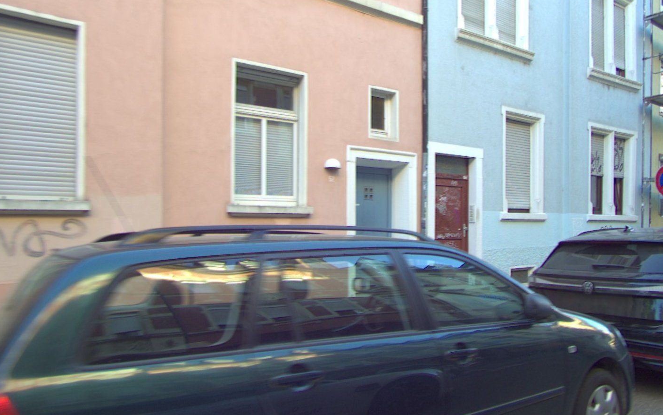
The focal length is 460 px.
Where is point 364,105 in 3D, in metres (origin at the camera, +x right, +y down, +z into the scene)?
(0.54, -1.59, 7.63)

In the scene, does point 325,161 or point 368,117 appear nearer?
point 325,161

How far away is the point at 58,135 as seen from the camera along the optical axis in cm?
514

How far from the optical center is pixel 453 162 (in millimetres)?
9385

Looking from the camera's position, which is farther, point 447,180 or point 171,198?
point 447,180

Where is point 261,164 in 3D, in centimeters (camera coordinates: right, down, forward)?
(-104, -61, 681)

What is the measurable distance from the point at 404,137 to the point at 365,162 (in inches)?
31.1

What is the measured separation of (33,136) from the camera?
5.00 m

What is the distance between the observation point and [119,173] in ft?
17.6

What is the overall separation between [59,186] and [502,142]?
8292 millimetres

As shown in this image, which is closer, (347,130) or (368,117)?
(347,130)

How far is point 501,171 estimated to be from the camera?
9.74 m

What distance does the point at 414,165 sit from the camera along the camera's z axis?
27.3 ft

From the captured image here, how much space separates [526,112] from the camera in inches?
405

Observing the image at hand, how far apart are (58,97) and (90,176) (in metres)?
0.94

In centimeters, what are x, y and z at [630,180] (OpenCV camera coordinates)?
(785, -69, 1253)

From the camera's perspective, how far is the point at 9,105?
4879mm

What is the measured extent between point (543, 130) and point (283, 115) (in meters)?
6.50

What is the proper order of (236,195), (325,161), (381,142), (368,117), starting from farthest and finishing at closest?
(368,117), (381,142), (325,161), (236,195)

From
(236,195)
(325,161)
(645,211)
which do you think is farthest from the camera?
(645,211)

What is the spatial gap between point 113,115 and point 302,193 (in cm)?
277

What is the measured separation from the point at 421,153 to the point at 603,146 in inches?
254

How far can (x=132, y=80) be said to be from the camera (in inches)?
215
